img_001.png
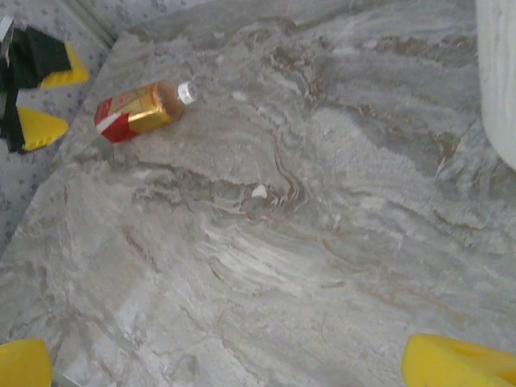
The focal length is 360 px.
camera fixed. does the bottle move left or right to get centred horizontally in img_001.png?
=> right
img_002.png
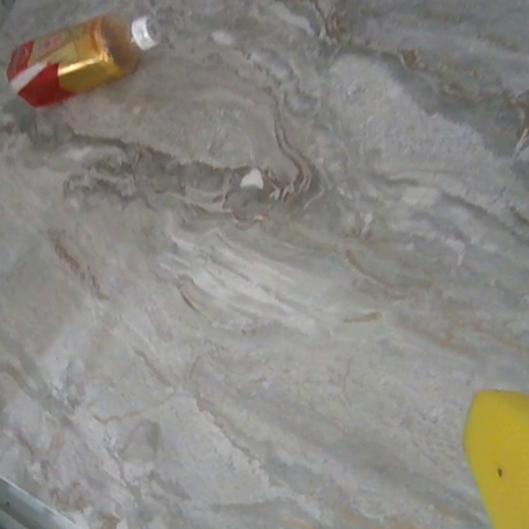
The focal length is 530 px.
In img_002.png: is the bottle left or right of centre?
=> left
